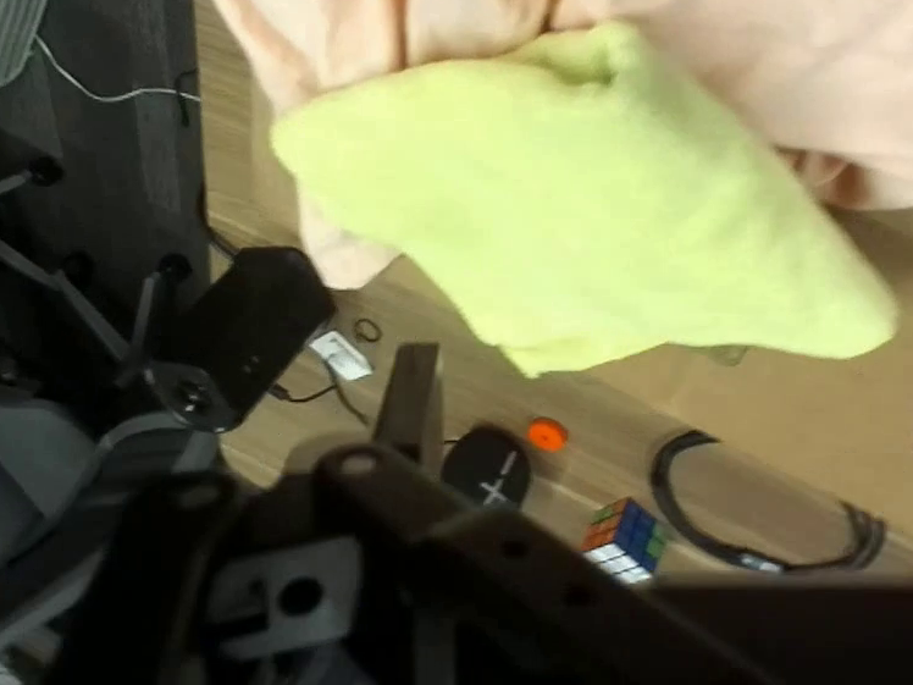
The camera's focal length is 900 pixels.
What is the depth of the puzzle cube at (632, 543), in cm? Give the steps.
Physical size: about 8.0 cm
Edge pixels: (593, 517), (658, 561)
Size in the image = sqrt((658 - 593)^2 + (561 - 517)^2) = 78 px
Depth = focal length * physical size / size in the image = 900 * 8.0 / 78 = 92.3 cm
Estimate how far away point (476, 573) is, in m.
0.087
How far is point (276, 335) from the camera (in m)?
0.872
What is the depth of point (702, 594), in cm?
9.4
